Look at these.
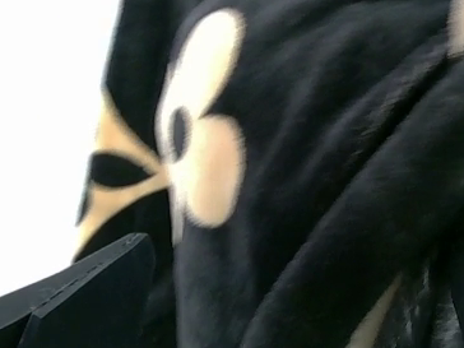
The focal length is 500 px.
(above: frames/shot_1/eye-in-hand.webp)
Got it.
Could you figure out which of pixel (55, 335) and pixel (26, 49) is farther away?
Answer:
Pixel (26, 49) is further away.
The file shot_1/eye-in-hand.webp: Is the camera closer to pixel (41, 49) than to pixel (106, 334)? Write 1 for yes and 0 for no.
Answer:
0
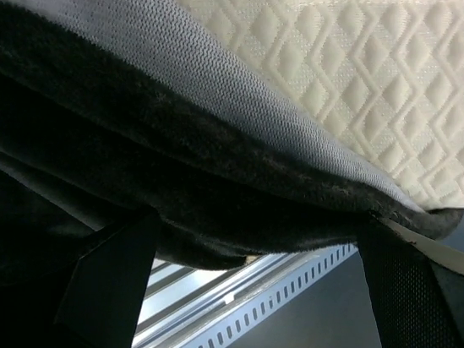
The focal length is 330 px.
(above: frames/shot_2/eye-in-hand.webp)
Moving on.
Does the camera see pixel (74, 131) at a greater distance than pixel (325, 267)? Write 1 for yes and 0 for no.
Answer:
0
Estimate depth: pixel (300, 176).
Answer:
4.8 inches or so.
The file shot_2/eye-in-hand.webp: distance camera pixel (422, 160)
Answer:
5.4 inches.
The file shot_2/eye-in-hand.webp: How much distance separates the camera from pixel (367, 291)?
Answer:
Pixel (367, 291) sits about 19.2 inches away.
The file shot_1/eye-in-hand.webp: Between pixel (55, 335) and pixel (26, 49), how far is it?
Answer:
I'd say 13.1 inches.
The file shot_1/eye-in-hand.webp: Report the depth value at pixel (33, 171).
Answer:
14.6 inches or so.
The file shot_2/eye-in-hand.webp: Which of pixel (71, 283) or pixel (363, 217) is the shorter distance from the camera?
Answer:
That would be pixel (71, 283).
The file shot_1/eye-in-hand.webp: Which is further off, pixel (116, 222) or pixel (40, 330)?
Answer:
Pixel (116, 222), it's more distant.
